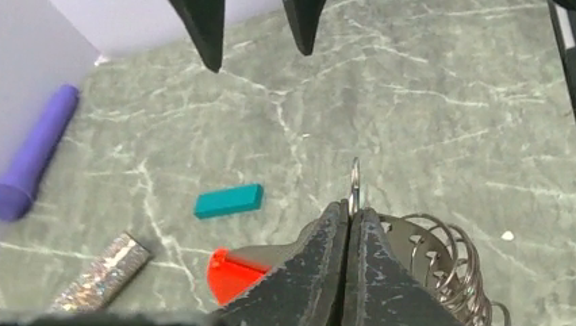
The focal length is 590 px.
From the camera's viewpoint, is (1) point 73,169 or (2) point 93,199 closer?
(2) point 93,199

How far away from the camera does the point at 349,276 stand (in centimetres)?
9.7

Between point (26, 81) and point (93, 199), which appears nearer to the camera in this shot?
point (93, 199)

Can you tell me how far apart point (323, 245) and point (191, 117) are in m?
0.681

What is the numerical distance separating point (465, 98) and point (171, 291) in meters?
0.354

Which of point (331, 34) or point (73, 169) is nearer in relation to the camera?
point (331, 34)

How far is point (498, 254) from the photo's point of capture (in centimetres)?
45.7

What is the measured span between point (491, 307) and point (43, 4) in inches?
31.96

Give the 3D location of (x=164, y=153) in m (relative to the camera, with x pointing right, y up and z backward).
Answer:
(-0.149, 0.012, -0.757)

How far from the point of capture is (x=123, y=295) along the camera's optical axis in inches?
25.07

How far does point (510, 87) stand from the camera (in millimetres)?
554

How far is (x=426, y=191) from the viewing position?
528mm

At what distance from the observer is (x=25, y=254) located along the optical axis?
2.494 ft

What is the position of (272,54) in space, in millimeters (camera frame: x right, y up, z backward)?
(-17, 143, -783)

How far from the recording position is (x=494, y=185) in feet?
1.629

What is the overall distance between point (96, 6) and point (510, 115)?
680mm

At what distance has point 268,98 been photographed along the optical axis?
727 millimetres

